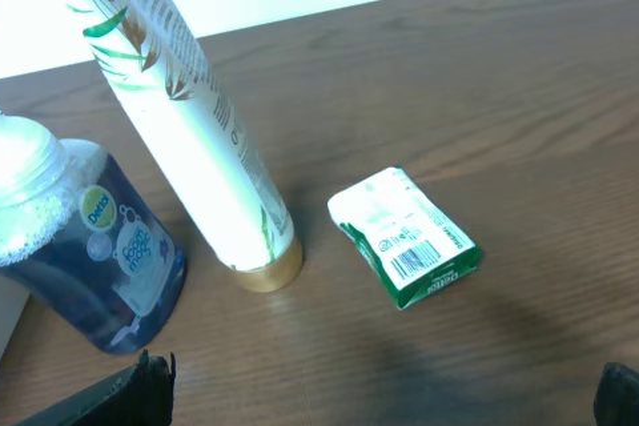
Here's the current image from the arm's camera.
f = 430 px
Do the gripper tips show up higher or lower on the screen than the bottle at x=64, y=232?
lower
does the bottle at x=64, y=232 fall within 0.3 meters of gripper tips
yes
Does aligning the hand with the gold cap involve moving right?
no
